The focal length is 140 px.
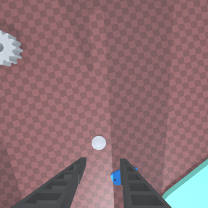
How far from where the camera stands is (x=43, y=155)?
259mm

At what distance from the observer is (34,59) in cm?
24.2

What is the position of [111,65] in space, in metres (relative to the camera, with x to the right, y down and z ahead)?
(0.015, -0.065, 0.234)

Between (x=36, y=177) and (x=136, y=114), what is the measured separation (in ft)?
0.676

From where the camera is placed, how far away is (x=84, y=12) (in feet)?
0.748

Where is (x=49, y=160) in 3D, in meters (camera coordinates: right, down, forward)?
(-0.093, 0.098, 0.260)

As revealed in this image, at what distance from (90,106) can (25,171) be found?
0.161 meters

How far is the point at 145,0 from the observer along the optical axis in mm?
219

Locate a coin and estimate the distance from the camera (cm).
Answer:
[98,142], 24.8 cm

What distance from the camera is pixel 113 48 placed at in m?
0.231

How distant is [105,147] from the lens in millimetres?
251

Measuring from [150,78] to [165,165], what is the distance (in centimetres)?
16.0

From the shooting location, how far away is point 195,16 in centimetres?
21.6

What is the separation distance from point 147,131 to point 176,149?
64mm

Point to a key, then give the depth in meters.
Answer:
(117, 177), 0.252 meters

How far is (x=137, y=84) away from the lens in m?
0.235
